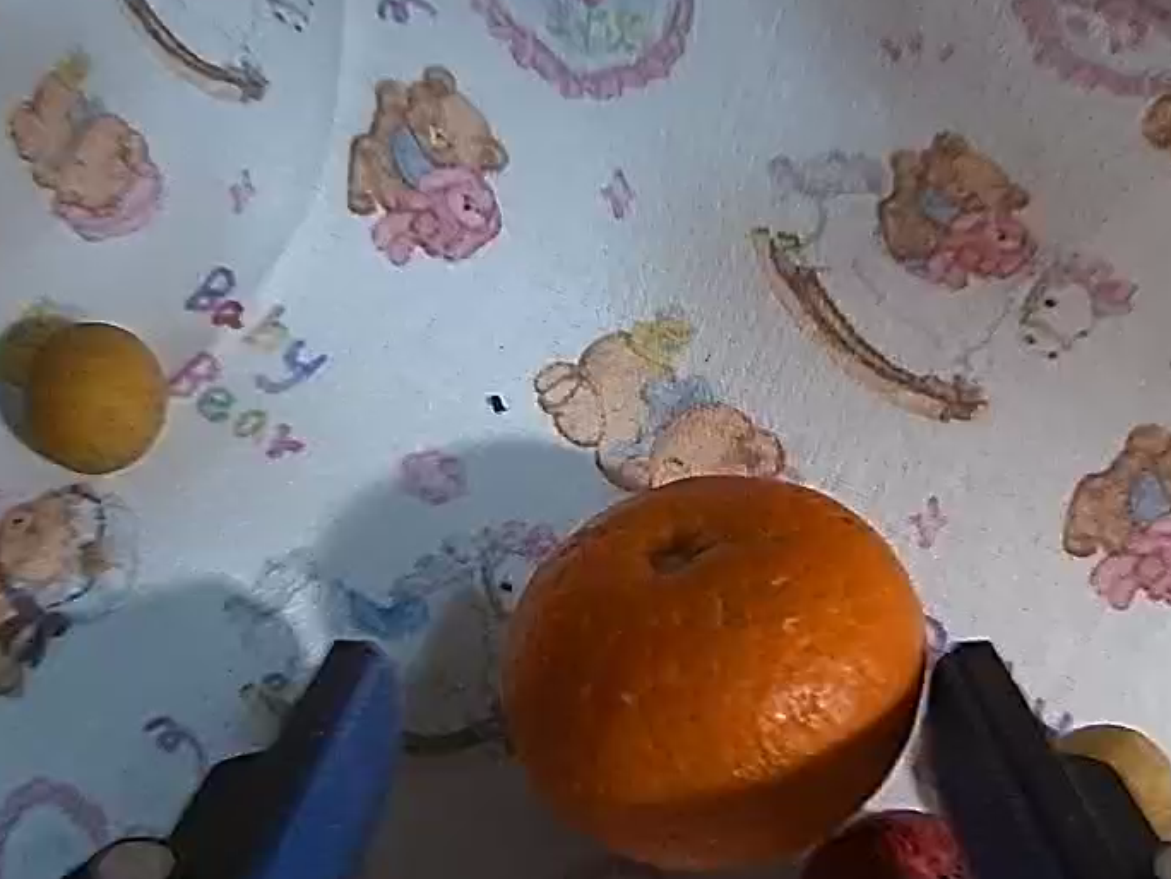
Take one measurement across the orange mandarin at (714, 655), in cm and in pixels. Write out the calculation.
Physical span ≈ 4.6 cm
Opposite edges: (714, 473), (714, 871)
Span in pixels = 871 − 473 = 398 px
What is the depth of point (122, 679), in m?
0.131
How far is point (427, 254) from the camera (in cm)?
17.2
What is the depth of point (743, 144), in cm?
14.5
